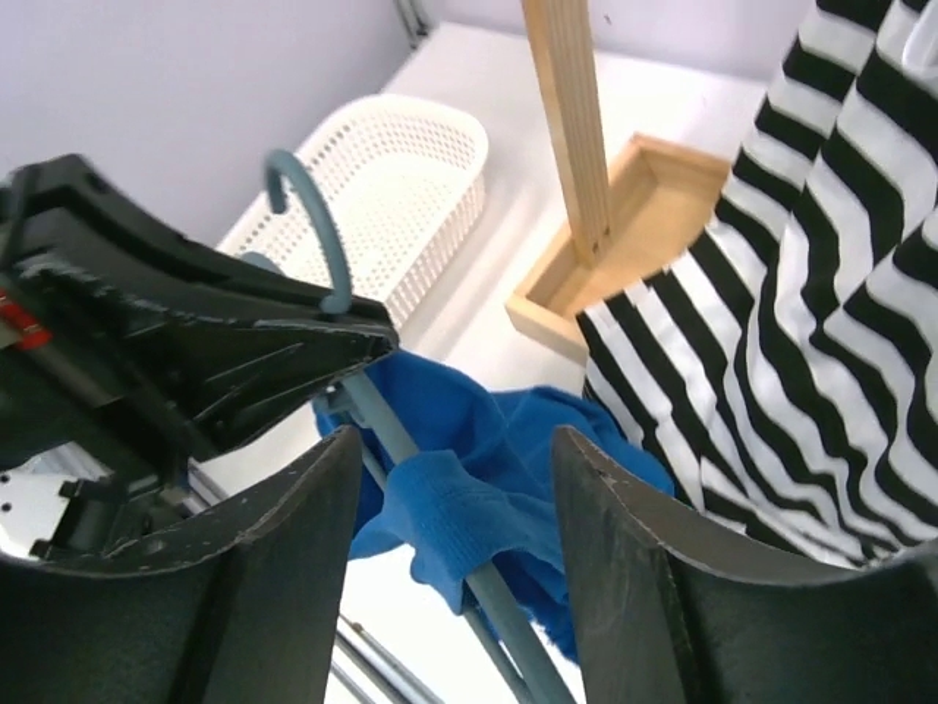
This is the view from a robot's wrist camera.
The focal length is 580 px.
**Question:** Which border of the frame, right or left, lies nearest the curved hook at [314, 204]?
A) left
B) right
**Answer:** A

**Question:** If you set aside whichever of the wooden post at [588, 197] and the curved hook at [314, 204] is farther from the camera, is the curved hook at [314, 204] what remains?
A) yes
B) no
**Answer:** A

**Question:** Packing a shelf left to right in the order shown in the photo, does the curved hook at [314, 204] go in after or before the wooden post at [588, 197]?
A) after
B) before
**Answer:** B

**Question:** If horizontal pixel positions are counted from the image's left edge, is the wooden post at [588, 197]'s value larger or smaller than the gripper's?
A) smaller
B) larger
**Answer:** B

